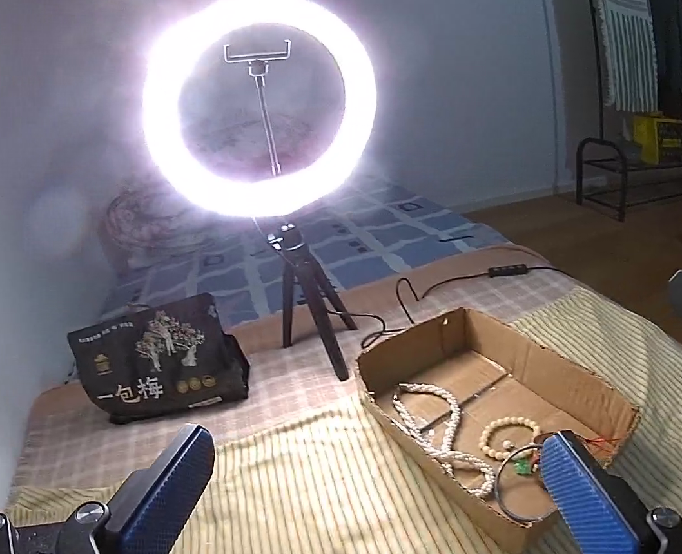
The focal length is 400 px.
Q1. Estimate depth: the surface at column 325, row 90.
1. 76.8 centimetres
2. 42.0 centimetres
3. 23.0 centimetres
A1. 2. 42.0 centimetres

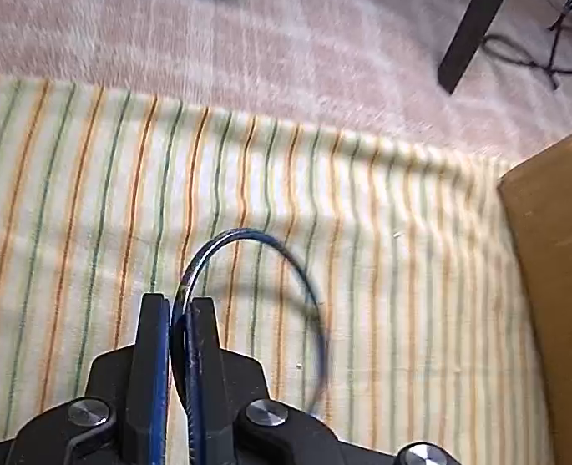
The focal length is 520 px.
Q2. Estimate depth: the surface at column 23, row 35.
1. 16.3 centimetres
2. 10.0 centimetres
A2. 1. 16.3 centimetres

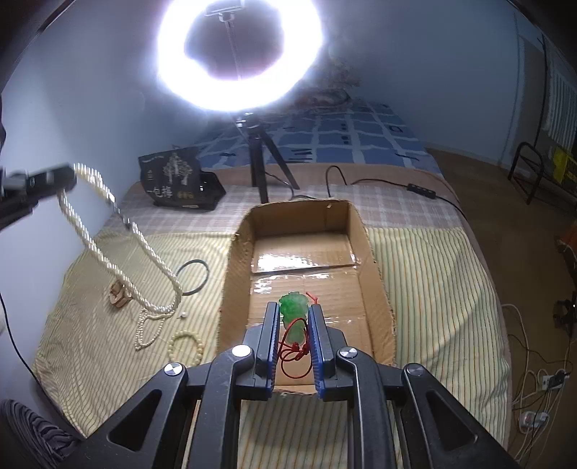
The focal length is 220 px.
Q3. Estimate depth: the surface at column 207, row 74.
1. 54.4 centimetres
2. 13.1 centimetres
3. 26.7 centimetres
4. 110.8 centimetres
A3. 3. 26.7 centimetres

